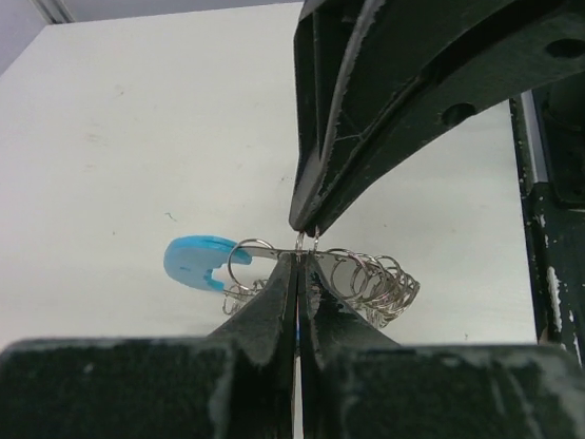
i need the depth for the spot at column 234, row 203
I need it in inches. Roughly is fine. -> 15 inches
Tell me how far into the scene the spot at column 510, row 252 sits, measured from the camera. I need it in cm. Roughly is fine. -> 30 centimeters
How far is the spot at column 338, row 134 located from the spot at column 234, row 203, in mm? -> 277 millimeters
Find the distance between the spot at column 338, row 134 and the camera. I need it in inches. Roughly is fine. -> 5 inches
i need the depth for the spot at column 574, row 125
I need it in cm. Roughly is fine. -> 33 centimeters
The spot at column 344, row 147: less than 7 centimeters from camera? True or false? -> False
